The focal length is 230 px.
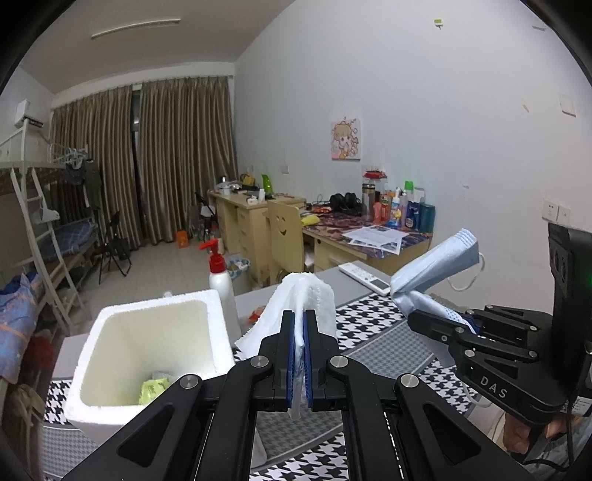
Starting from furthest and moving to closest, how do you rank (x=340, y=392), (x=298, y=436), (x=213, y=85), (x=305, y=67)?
(x=213, y=85), (x=305, y=67), (x=298, y=436), (x=340, y=392)

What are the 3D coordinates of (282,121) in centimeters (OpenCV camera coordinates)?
(-15.7, -143.1, 209.1)

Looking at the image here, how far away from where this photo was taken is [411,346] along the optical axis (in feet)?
1.228

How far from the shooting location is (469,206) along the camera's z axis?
876 mm

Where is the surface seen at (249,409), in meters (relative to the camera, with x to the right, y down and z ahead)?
(-0.014, 0.043, 0.053)

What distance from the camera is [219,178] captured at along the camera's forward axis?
3.470 m

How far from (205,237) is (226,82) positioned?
2716mm

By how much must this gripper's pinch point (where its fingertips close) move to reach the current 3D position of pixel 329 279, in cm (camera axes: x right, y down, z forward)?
(8.9, 2.8, 50.2)

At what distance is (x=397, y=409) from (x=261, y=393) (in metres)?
0.044

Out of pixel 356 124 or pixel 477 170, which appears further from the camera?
pixel 356 124

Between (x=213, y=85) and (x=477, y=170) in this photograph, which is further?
(x=213, y=85)

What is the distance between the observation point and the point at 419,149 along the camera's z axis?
1.031 metres

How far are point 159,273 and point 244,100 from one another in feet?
8.899

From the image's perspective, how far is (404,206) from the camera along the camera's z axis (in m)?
1.149

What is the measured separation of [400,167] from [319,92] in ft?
3.315

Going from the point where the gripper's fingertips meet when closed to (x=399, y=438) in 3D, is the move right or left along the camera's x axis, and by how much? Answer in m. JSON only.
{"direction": "right", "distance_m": 0.031}

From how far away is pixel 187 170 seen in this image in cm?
315.8

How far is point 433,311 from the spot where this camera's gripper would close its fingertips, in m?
0.108

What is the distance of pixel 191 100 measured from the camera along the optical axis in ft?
8.935

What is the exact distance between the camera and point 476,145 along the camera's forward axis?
0.746 meters

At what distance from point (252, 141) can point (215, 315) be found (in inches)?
122.96

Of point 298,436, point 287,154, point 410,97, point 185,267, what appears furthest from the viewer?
point 185,267

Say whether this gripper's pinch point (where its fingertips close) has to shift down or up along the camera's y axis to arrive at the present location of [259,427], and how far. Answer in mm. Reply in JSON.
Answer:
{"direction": "down", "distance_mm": 195}

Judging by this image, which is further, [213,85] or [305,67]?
[213,85]

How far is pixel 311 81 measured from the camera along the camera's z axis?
1552 mm

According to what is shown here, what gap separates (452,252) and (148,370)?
393 mm

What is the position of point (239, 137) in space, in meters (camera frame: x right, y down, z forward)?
(-0.940, -1.934, 3.211)
